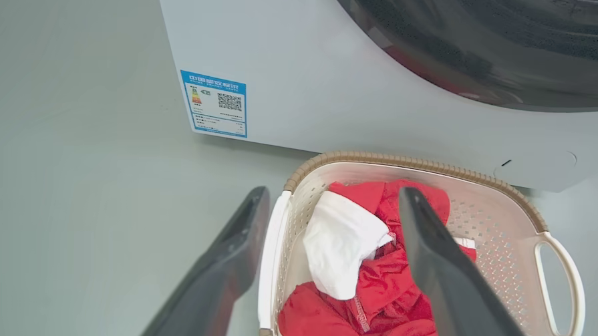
(1) Is it more than 20 cm from the camera to pixel (415, 137)? (Y/N)
Solution: Y
(2) How far is pixel (117, 137) from where the picture was taken?
Solution: Depth: 51.1 cm.
(3) In this picture, how far from the camera is pixel (65, 114)?
Solution: 51.7 cm.
(4) Is pixel (306, 254) less than 20 cm away from where the picture was taken? (Y/N)
Solution: N
(5) Pixel (54, 288) to pixel (306, 254), how far?
Solution: ~30.0 cm
(6) Depth of pixel (422, 69) from the viewer?
Solution: About 29.5 cm.
(7) How far from the camera would you say pixel (238, 142) is?
Solution: Pixel (238, 142) sits about 53.7 cm away.
(8) Pixel (65, 114) to pixel (238, 142), how far?
Solution: It's about 25.4 cm.
